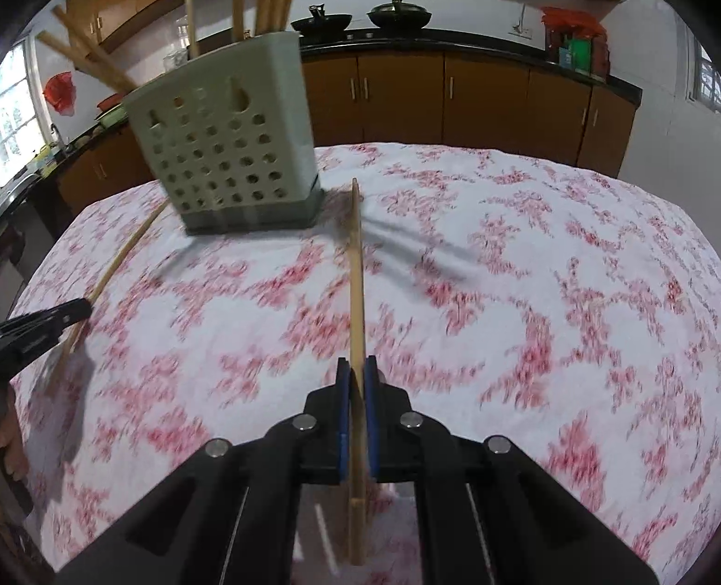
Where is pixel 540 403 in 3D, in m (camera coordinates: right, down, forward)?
(0.087, 0.054, 0.110)

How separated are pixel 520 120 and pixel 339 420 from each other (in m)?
1.51

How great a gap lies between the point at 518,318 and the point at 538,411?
0.06 m

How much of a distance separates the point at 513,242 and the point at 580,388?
0.12 meters

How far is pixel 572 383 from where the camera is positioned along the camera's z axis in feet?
0.37

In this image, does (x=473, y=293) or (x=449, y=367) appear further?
(x=473, y=293)

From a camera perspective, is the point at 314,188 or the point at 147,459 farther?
the point at 314,188

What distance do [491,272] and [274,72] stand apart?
7.00 inches

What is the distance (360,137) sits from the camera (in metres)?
1.22

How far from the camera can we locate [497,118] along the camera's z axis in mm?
1049

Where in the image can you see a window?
(11, 120)

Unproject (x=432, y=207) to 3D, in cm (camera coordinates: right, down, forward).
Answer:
(5.8, -6.8, 21.6)

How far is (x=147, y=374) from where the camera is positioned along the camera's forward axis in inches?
5.28

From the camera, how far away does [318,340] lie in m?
0.14

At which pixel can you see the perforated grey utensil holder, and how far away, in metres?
(228,148), 0.158 metres

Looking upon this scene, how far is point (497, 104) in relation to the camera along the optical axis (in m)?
1.00

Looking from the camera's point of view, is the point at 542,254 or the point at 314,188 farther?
the point at 314,188

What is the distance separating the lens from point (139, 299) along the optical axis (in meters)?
0.18

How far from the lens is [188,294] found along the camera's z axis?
0.17 meters
